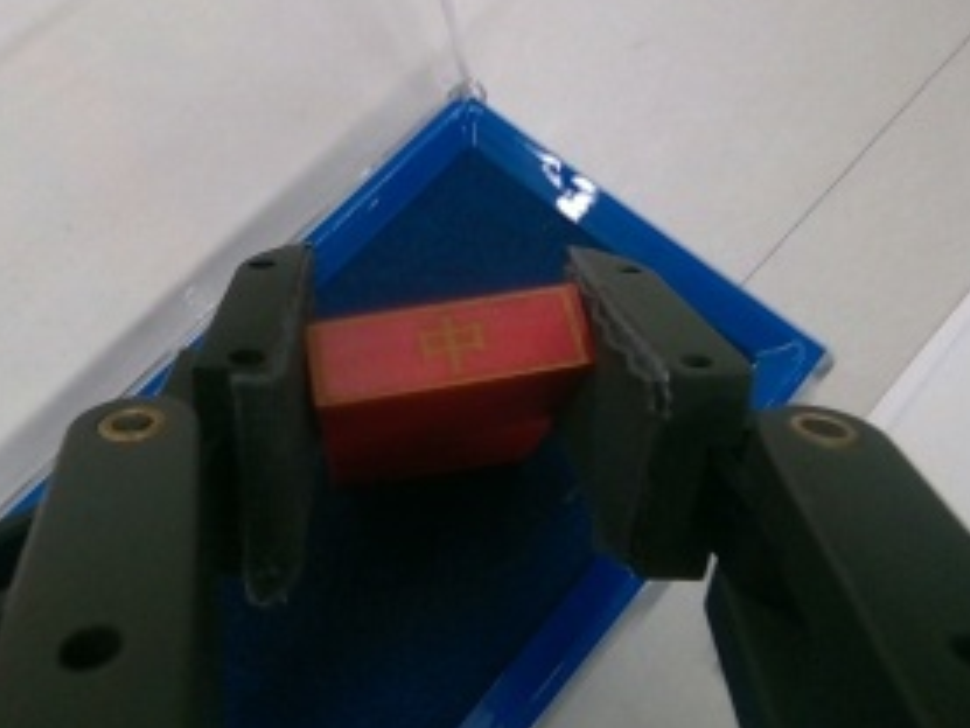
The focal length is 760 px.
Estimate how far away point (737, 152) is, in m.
0.163
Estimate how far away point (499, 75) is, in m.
0.171
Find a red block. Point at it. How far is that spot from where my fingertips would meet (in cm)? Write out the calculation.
Where the fingertips would meet: pixel (419, 348), depth ≈ 10.8 cm
Red block: pixel (442, 379), depth ≈ 9.4 cm
Ahead = object depth - fingertip depth = 9.4 - 10.8 = -1.4 cm
Right of the fingertips ≈ 0.2 cm
Down from the fingertips ≈ 0.4 cm
Straight-line distance = sqrt(ahead^2 + right^2 + down^2) = sqrt((-1.4)^2 + 0.2^2 + 0.4^2) = 1.5 cm
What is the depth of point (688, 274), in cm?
13.6
